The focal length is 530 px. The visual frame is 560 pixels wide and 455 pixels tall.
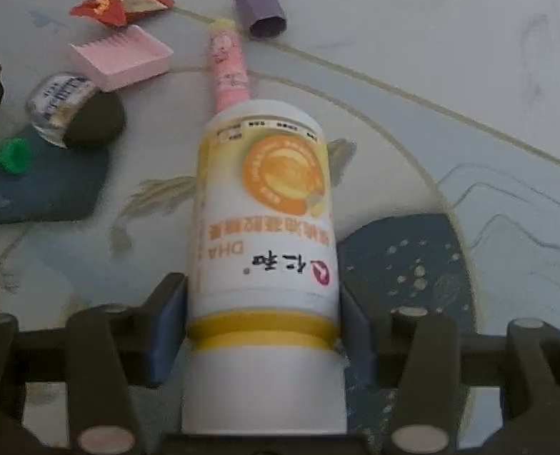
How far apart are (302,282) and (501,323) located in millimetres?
112

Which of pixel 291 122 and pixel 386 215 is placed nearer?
pixel 291 122

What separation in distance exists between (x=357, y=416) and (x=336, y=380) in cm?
6.6

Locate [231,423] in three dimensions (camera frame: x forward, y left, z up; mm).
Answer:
(108, 10, -42)

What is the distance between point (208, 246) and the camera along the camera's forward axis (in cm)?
13.3

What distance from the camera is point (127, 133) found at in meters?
0.24

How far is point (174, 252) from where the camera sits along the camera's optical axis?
0.21 meters

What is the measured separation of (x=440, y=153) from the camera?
0.767ft

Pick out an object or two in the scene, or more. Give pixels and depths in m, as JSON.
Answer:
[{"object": "bottle", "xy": [266, 204], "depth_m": 0.135}]

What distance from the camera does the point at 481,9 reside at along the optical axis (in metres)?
0.28

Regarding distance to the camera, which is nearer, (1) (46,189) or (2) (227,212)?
(2) (227,212)

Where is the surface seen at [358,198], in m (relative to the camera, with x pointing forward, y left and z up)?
(0.224, -0.033, 0.012)

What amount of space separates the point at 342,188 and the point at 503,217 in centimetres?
7.3

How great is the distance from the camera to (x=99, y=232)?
218 mm

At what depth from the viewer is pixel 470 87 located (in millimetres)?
252

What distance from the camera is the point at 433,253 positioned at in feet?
0.69

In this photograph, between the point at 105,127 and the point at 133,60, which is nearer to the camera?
the point at 105,127

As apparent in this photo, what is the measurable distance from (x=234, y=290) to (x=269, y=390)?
1.00 inches
